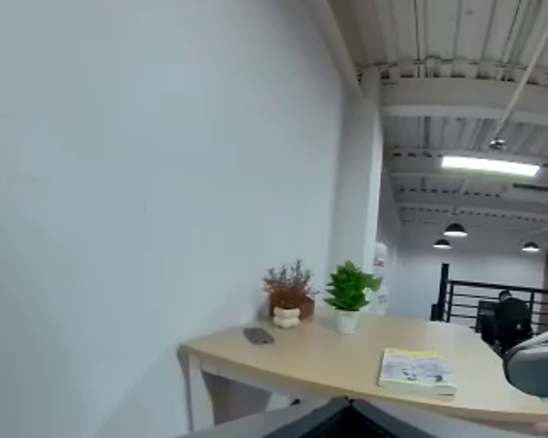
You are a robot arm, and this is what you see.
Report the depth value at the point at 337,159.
2.092 meters
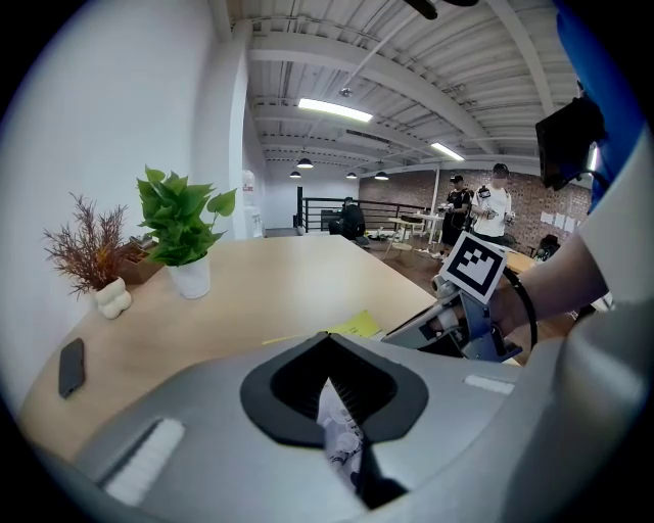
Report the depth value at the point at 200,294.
0.311 meters
